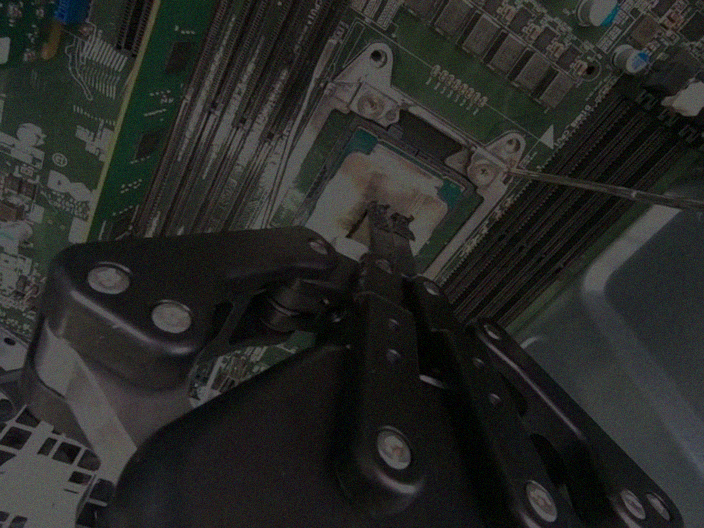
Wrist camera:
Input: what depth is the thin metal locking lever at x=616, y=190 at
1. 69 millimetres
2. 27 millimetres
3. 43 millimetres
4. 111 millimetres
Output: 4.
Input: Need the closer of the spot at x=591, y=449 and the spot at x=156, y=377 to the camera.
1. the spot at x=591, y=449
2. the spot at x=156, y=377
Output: 2.
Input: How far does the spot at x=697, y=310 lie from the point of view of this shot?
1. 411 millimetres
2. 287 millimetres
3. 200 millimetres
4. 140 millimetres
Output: 4.
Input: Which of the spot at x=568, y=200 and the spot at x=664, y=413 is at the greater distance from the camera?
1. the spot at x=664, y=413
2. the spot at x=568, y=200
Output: 2.
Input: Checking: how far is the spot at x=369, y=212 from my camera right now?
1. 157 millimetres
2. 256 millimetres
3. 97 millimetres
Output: 1.
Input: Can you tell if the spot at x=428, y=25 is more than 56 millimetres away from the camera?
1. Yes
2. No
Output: 1.
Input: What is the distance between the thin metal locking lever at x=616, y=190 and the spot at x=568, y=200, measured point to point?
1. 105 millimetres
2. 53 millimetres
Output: 2.
